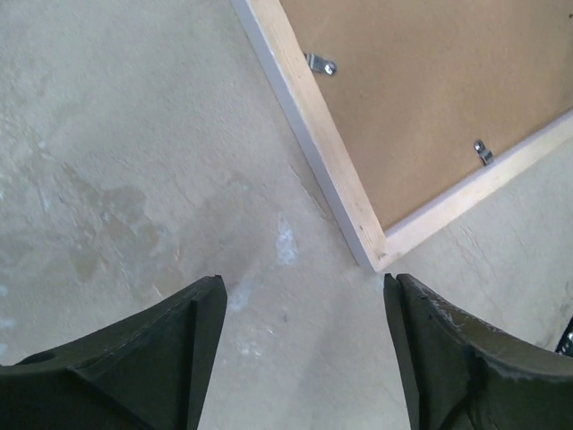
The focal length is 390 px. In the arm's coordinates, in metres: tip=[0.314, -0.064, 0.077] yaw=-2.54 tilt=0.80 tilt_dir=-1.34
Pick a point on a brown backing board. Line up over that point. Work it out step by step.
Brown backing board: pixel (463, 71)
Spot straight below the gripper: (271, 253)
Offset right in the image ≈ 0.120 m
Offset up in the image ≈ 0.107 m
Image right, in the arm's axes = (cos(yaw), sin(yaw)) = (cos(-2.54), sin(-2.54)) = (-0.824, -0.566)
Image up, in the arm's axes = (-sin(yaw), cos(yaw)) = (0.566, -0.824)
Move = offset right × image right + offset up × image up = 0.120 × (-0.824, -0.566) + 0.107 × (0.566, -0.824) = (-0.038, -0.156) m
Target = tip + move = (0.314, -0.064) + (-0.038, -0.156) = (0.276, -0.220) m
Distance to move = √((-0.038)² + (-0.156)²) = 0.161 m
Already lined up (within 0.02 m)? 0.161 ≥ 0.02, so no
